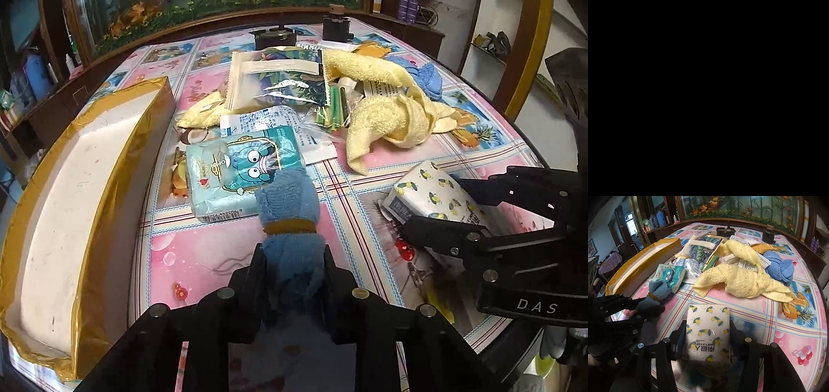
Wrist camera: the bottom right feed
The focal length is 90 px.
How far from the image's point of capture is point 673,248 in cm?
25.9

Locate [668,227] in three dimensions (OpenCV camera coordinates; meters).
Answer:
(-0.644, -1.173, 1.118)

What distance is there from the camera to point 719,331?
99 mm

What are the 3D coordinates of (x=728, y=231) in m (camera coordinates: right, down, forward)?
(0.062, -0.199, 0.220)

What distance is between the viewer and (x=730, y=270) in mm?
118

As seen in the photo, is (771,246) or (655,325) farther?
(771,246)

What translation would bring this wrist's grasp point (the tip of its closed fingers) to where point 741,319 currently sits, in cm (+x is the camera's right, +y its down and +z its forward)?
(4.9, -0.4, 0.1)

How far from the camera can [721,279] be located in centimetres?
13.0

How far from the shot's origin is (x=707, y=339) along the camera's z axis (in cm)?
9.4

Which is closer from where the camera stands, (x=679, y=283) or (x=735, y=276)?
(x=735, y=276)

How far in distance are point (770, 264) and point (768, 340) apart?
14.7 centimetres

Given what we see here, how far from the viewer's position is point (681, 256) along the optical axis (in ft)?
0.669

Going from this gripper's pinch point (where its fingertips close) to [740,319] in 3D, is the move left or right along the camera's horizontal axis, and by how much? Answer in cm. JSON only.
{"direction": "right", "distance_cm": 4.9}

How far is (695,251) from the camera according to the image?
0.177 m

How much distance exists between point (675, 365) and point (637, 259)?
41.9cm

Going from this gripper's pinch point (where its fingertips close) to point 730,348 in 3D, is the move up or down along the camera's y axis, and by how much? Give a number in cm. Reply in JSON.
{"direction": "down", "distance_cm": 1.8}

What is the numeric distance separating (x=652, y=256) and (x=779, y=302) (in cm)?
31.5

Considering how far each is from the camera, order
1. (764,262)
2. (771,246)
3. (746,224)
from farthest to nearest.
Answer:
(746,224)
(771,246)
(764,262)

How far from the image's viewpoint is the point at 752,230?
1.412 ft

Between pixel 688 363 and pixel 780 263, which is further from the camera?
pixel 780 263

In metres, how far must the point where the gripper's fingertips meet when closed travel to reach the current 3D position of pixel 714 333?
0.032

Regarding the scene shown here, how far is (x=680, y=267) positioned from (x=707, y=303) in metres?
0.087

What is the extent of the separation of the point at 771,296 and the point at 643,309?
21.5 cm

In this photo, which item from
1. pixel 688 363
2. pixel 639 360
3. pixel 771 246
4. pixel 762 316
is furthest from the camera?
pixel 771 246

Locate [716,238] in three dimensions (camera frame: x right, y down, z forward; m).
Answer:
(0.019, -0.129, 0.170)

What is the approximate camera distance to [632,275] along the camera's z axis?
0.166 metres

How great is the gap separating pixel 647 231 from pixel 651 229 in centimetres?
15.9
